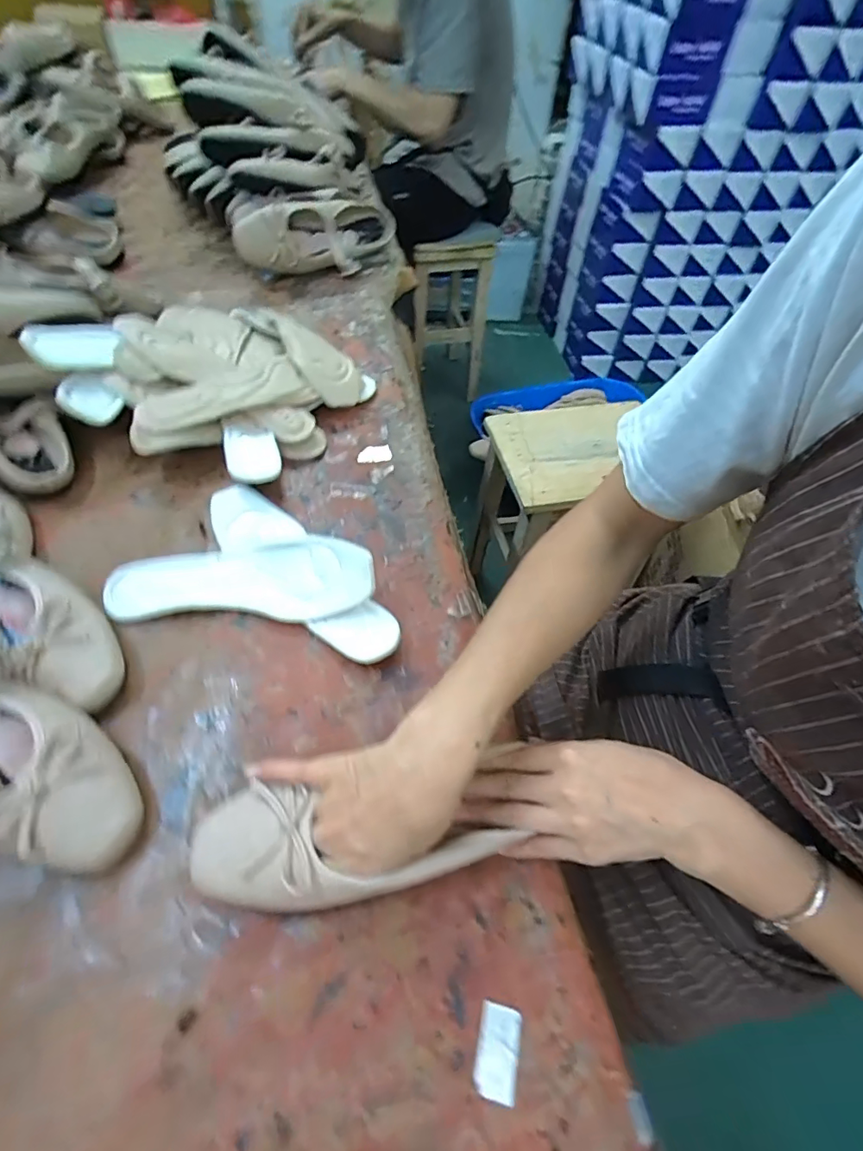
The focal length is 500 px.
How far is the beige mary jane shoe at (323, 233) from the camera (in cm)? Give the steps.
Opposite edges: (231, 237), (395, 237)
Real size parallel to the image plane ≈ 25.5 cm
Size in the image = 395 - 231 = 164 px
Depth = focal length × real size / size in the image = 500 × 25.5 / 164 = 77.7 cm
